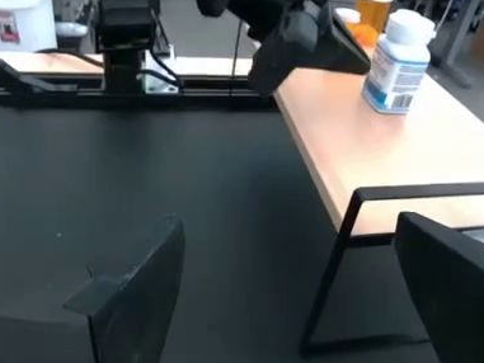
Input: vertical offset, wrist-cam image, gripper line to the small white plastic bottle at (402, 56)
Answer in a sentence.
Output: In the wrist camera image, the vertical offset of the small white plastic bottle at (402, 56) from the gripper's pointing line is 12 mm up.
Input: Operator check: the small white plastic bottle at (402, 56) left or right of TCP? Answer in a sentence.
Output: The small white plastic bottle at (402, 56) is positioned to the gripper's right.
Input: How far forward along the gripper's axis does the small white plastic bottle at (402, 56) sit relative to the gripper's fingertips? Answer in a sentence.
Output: The fingertips would come level with the small white plastic bottle at (402, 56) after a forward move of 280 mm.
